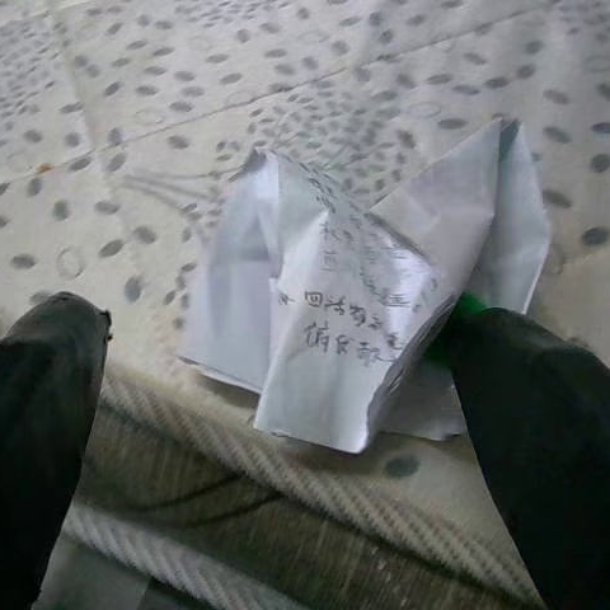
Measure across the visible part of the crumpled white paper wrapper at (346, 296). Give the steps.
Real size ≈ 8.1 cm
Opposite edges: (189, 315), (538, 274)
Size in pixels = √((538 − 189)² + (315 − 274)²) = 351 px
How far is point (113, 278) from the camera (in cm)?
15.9
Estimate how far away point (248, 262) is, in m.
0.129
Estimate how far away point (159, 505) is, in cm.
14.9
